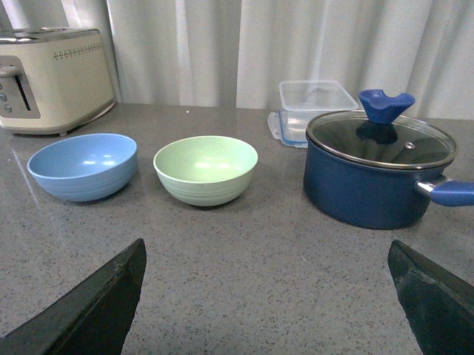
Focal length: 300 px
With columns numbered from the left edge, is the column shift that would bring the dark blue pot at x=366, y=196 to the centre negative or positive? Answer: negative
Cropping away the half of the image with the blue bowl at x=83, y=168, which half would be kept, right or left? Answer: right
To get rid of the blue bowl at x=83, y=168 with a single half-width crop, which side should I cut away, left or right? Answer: left
